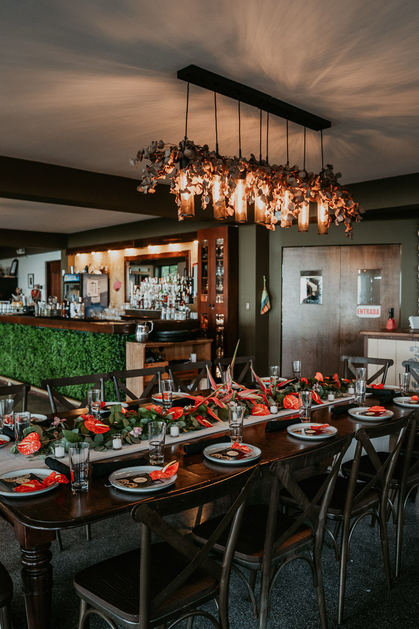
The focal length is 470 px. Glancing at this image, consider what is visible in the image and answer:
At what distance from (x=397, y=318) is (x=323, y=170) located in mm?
3744

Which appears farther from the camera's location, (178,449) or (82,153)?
(82,153)

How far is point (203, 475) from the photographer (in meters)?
1.95

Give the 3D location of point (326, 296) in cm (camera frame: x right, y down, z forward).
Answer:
(185, -29, 745)

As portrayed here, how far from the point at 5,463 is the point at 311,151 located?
13.4 ft

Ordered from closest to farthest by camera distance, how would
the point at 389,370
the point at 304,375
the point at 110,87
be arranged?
the point at 110,87 < the point at 389,370 < the point at 304,375

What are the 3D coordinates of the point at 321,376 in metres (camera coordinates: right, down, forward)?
(0.85, 0.47, 3.60)

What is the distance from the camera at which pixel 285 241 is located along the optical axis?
7742 mm

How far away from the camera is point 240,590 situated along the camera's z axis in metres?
2.38

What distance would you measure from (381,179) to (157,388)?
3824 millimetres

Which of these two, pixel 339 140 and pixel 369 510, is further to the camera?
pixel 339 140

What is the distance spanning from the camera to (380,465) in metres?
2.33

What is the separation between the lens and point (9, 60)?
9.70 feet

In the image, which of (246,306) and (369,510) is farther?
(246,306)

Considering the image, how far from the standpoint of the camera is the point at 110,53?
2871 millimetres

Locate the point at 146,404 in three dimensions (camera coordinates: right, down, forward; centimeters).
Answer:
(-42, 60, 314)

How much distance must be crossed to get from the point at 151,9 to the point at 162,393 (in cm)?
209

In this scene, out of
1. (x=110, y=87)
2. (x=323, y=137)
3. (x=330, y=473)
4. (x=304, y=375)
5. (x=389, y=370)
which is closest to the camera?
(x=330, y=473)

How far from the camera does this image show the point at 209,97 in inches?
137

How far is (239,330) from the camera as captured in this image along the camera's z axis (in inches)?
311

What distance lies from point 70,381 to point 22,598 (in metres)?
1.41

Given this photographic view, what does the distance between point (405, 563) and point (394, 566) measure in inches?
5.3

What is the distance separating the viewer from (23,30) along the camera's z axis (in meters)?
2.60
